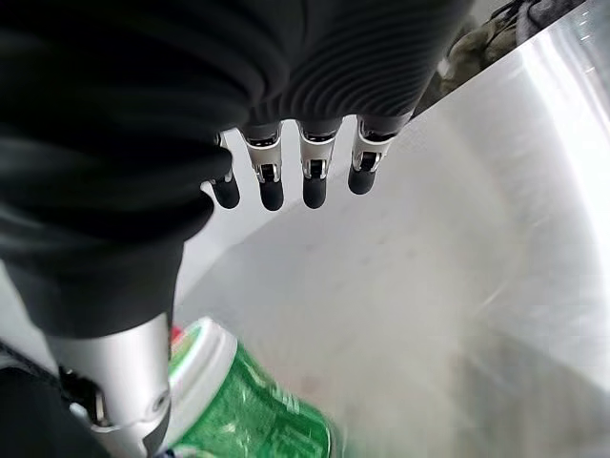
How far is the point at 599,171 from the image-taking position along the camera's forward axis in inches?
6.60

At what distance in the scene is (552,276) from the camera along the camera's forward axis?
14.9 centimetres

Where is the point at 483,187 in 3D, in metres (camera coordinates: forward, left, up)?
(0.216, -0.138, 0.040)

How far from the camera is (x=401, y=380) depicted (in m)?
0.157

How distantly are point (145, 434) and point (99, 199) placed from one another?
2.13 inches

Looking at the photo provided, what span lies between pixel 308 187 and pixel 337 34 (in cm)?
10.1

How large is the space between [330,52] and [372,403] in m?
0.162

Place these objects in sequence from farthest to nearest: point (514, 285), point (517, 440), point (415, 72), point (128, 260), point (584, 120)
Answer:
point (584, 120), point (514, 285), point (517, 440), point (415, 72), point (128, 260)

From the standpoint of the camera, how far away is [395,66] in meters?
0.071

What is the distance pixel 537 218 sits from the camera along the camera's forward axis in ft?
0.561

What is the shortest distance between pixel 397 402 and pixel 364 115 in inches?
5.36

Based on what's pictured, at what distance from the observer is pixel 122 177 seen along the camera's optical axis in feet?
0.139

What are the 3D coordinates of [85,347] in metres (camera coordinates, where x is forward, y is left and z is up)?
(0.052, 0.036, -0.018)

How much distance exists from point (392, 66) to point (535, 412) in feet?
0.464

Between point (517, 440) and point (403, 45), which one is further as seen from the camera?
point (517, 440)

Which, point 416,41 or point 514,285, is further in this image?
point 514,285

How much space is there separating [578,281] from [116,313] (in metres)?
0.190

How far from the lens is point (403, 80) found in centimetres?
7.5

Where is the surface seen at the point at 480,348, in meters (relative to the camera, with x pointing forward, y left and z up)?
(0.143, -0.090, -0.050)

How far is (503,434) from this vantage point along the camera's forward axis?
121 millimetres

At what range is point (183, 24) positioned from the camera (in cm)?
4.3

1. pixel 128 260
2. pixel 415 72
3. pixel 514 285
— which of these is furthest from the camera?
pixel 514 285

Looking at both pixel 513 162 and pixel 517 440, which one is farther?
pixel 513 162
